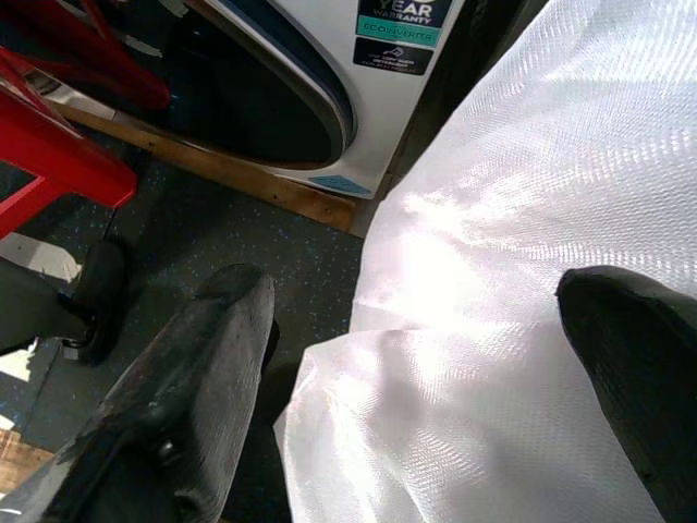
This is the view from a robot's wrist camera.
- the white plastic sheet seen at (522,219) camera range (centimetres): 14.7
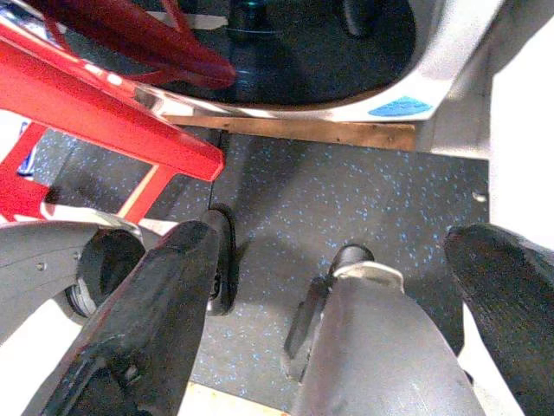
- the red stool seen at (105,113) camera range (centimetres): 43.3
